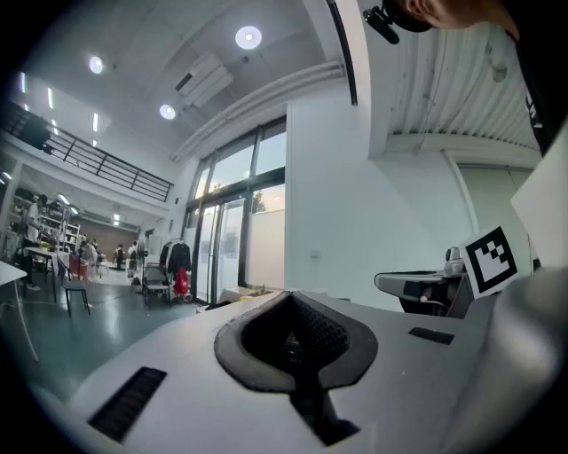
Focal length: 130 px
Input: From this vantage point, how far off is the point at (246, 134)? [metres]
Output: That's 3.350 m.
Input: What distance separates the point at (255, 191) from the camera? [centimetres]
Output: Looks like 258.4 cm.
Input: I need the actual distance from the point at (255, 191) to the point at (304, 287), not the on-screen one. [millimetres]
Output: Around 1979 mm, point to point.
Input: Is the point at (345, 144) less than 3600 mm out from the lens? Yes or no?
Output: Yes
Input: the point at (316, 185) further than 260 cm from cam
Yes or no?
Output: No
